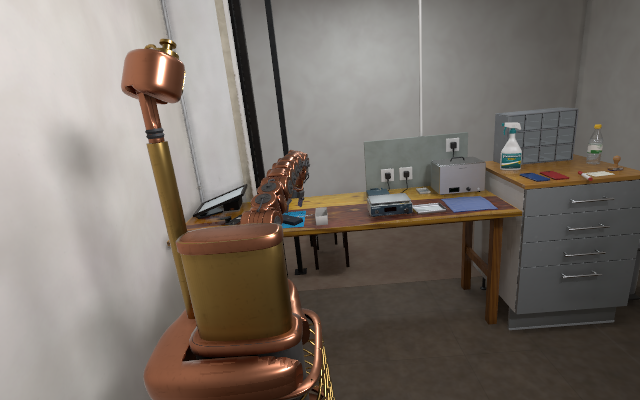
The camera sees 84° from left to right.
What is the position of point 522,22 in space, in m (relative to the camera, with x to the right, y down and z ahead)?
(2.216, -1.942, 3.867)

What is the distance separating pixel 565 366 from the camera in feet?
5.801

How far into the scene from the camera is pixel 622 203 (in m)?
1.759

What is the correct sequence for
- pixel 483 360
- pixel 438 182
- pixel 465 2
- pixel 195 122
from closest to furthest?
1. pixel 483 360
2. pixel 438 182
3. pixel 195 122
4. pixel 465 2

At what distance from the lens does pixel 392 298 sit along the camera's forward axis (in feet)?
8.094

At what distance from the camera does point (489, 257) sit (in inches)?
79.45

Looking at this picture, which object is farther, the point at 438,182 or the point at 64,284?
the point at 438,182

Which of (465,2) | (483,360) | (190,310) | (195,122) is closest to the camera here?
(190,310)

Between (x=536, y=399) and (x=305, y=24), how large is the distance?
149.78 inches

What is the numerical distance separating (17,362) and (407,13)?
13.747ft

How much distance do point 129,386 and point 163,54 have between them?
130.0 centimetres

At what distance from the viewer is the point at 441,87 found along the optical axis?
4068 mm

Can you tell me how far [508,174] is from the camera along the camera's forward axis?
76.55 inches

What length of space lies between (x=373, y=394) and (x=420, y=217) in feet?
2.943

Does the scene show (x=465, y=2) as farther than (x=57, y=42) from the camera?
Yes

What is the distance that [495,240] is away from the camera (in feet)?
6.407

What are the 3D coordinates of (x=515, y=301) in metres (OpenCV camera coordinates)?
(1.078, 0.559, 1.948)

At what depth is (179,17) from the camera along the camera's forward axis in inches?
81.30

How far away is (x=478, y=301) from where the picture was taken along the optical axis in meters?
2.343

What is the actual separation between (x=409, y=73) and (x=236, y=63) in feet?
8.216

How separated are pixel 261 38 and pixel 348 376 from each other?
3.507 meters

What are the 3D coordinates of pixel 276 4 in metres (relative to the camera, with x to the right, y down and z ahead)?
(-0.470, -2.112, 3.818)
